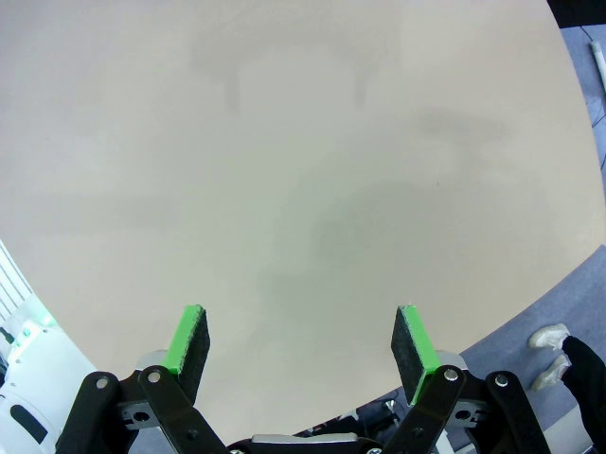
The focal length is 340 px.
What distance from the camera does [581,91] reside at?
0.253m

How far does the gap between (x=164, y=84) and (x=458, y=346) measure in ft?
1.244

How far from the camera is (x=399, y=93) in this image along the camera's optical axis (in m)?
0.247

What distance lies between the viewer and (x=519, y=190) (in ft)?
0.926

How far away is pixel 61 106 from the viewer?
22.3 centimetres

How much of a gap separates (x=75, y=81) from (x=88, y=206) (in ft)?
0.357

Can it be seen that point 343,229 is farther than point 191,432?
Yes

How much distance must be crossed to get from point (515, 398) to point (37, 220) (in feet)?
1.186

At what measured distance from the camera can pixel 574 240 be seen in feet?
1.012

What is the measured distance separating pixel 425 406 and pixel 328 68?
0.770 feet

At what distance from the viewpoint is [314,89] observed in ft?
0.793

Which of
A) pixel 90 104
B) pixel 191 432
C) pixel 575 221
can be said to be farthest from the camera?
pixel 575 221

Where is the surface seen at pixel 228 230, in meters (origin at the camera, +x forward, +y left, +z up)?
(0.271, 0.061, 0.003)

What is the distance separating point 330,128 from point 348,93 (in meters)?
0.031

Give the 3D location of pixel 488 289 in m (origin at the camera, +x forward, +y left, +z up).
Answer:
(0.314, -0.189, -0.058)

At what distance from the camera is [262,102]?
0.242 meters

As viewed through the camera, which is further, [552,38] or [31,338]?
[31,338]

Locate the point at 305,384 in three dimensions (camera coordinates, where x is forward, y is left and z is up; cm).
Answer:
(33.1, -0.1, -15.7)

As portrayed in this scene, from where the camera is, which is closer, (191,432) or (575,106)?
(191,432)

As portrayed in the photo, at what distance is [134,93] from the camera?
0.750 ft

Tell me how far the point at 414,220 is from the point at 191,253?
0.626 feet

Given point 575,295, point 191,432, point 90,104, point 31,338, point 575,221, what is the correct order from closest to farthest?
1. point 191,432
2. point 90,104
3. point 575,221
4. point 31,338
5. point 575,295

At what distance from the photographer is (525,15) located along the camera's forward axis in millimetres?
226
